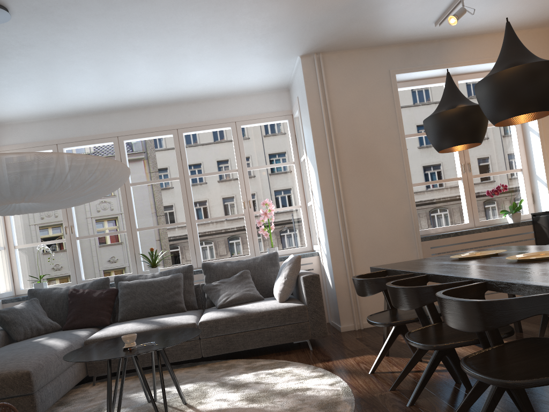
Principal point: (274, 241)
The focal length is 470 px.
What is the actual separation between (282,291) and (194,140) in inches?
2303

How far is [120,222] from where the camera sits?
6004 cm

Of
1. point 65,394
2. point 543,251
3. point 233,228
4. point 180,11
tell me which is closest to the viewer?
point 543,251

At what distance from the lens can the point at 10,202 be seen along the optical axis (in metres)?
2.90

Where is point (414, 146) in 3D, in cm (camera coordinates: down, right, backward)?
(-1018, 1490, -5060)

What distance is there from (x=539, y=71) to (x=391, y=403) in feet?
6.06

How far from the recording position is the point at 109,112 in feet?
18.1

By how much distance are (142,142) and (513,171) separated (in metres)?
59.1

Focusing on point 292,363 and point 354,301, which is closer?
point 292,363

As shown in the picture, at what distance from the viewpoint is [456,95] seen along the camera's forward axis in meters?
3.10

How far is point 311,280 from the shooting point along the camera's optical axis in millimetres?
4134

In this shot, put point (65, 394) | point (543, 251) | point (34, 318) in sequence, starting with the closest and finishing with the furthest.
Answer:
point (543, 251) < point (65, 394) < point (34, 318)

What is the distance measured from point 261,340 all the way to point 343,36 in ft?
9.49

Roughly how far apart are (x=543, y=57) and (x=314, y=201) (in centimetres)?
283

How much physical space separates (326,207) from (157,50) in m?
2.12

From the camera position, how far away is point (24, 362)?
10.3 ft

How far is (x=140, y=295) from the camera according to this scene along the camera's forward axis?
468 centimetres

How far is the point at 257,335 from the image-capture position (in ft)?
13.4

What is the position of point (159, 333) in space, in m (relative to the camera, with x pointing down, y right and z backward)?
(0.63, -0.78, -3.22)

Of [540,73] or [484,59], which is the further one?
[484,59]

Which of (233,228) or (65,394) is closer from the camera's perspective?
(65,394)

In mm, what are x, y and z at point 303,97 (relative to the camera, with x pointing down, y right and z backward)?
(-1484, 302, -4896)

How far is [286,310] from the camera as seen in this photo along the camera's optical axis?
4108 mm
